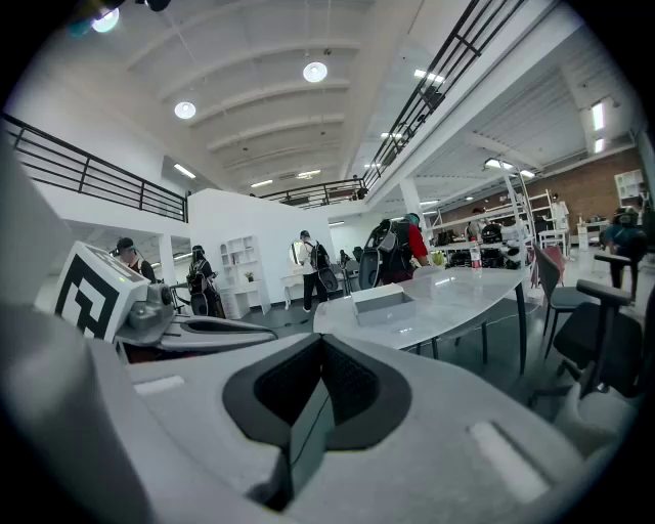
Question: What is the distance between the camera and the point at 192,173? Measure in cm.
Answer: I'd say 388.8cm.

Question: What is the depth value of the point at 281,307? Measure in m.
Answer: The point at 281,307 sits about 3.697m away.

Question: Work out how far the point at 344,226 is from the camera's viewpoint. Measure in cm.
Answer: Somewhere near 530.3cm.

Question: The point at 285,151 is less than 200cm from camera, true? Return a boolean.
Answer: False

